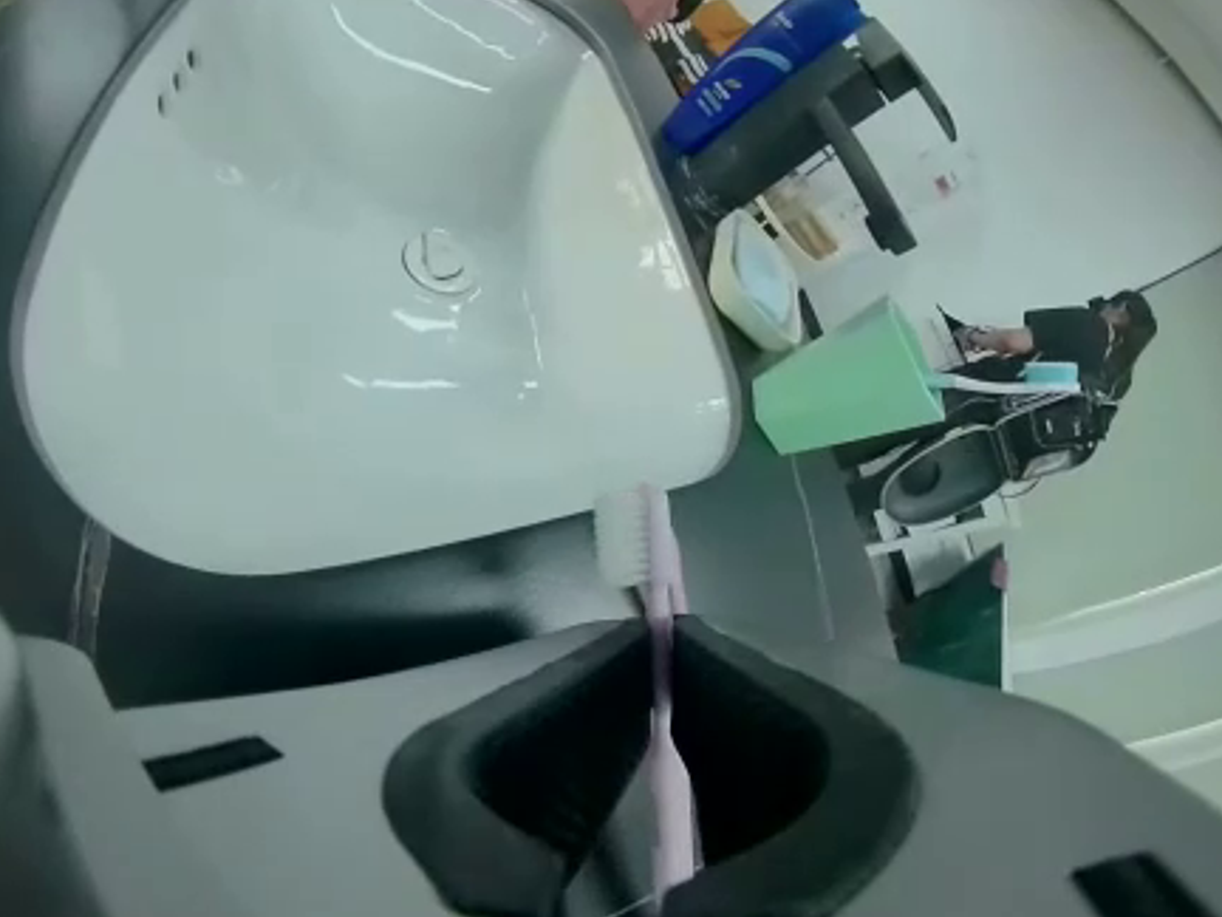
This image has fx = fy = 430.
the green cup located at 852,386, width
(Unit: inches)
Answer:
Best guess: 2.2 in.
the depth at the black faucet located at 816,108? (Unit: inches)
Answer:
About 9.3 in.
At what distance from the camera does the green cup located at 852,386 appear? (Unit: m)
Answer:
Roughly 0.199 m.
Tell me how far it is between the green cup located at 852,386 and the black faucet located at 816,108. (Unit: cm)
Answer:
18.6 cm or so.
